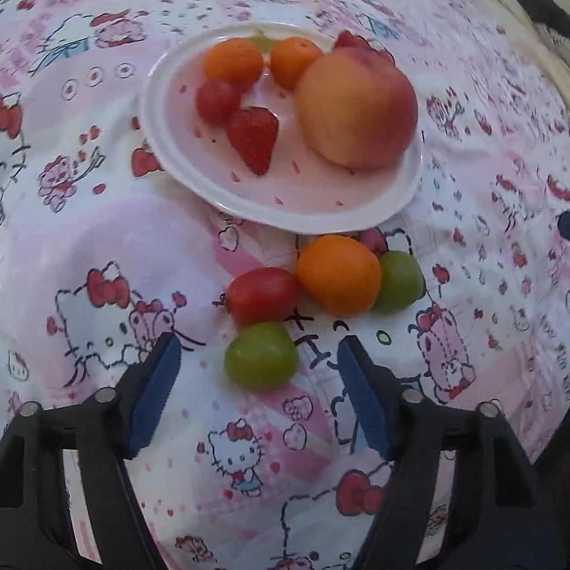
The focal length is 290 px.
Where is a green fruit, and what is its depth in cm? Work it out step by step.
Location: (261, 356)
Endpoints: (226, 375), (293, 341)
Apparent size = sqrt((293 - 226)^2 + (375 - 341)^2) = 75 px
Real size ≈ 3.3 cm
Depth = focal length * real size / apparent size = 290 * 3.3 / 75 = 12.8 cm
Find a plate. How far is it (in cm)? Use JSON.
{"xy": [173, 153], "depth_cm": 14.3}
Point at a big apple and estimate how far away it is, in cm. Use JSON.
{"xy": [357, 109], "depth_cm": 12.9}
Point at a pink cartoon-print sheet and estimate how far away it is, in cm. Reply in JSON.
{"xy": [24, 245], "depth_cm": 12.0}
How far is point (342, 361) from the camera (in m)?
0.104
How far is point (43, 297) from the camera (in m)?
0.113
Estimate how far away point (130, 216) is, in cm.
13.5
